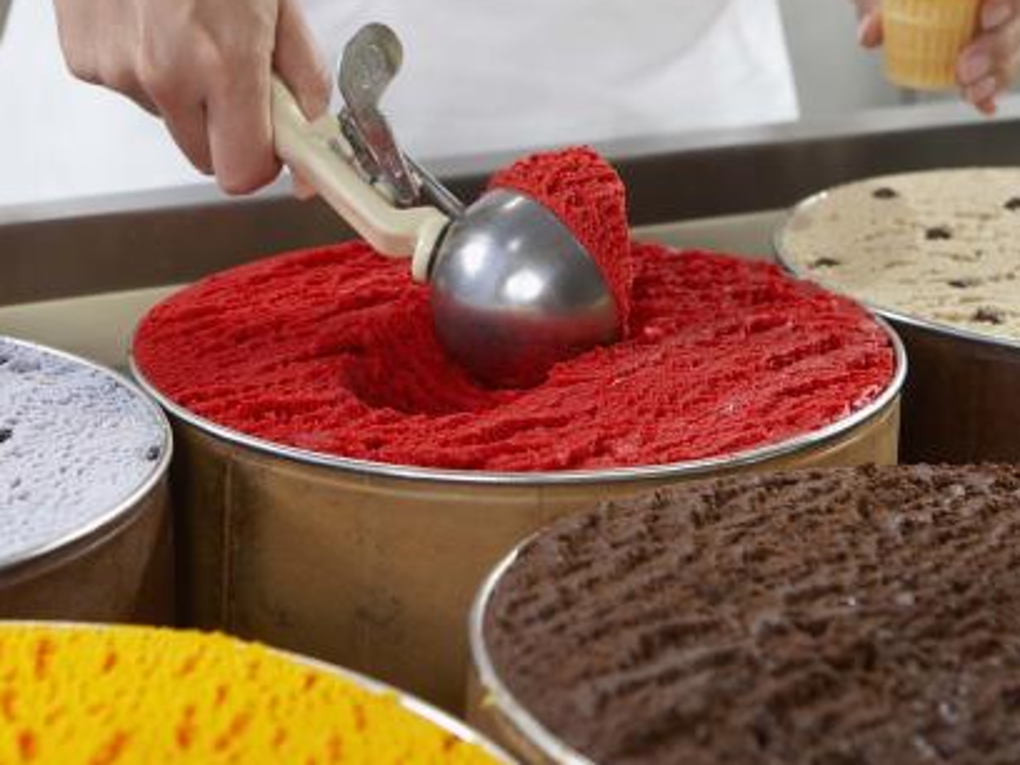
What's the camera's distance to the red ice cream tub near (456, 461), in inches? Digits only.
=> 40
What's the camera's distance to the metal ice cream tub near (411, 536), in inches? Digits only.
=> 40
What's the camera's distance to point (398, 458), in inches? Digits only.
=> 40
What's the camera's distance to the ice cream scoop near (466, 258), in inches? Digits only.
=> 44
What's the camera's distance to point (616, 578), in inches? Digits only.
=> 38
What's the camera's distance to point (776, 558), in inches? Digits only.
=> 39
